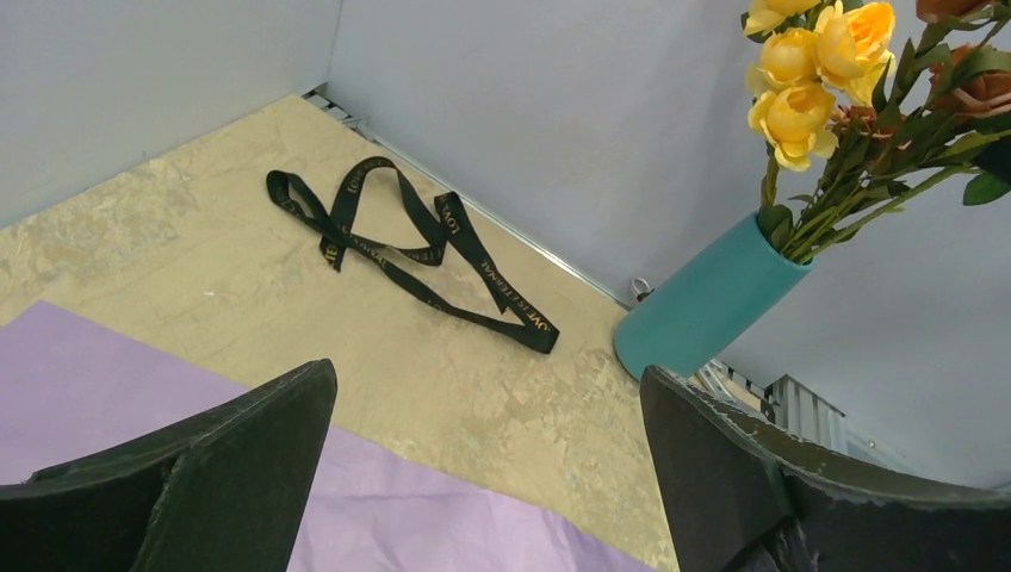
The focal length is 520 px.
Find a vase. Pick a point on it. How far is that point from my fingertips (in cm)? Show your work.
Where the fingertips would meet: at (486, 373), depth ≈ 14.8 cm
Vase: at (725, 288), depth ≈ 47.2 cm
Ahead = object depth − fingertip depth = 47.2 − 14.8 = 32.4 cm
Right of the fingertips ≈ 20.4 cm
Down from the fingertips ≈ -2.4 cm
Straight-line distance = √(ahead² + right² + down²) = √(32.4² + 20.4² + (-2.4)²) = 38.4 cm
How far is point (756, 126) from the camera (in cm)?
36.1
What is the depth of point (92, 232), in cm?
42.1
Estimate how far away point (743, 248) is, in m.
0.454
